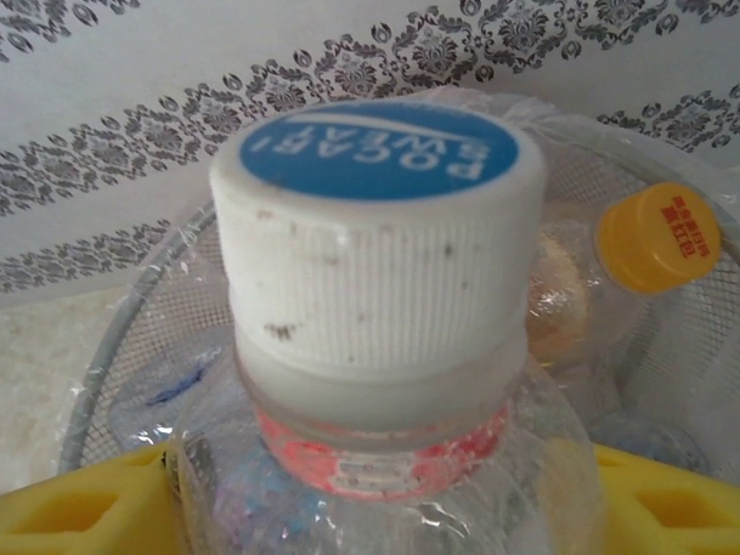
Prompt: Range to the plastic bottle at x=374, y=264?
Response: 5.4 cm

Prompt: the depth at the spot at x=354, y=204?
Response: 5.4 cm

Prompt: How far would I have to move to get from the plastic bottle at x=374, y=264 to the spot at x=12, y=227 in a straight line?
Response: 62.8 cm

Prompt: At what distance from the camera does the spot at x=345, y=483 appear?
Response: 6.8 cm

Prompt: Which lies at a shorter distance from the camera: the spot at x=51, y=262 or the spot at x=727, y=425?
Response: The spot at x=727, y=425

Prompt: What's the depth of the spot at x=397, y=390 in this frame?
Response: 6.2 cm

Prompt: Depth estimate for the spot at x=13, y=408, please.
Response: 62.2 cm

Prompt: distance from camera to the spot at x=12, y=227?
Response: 53.4 cm

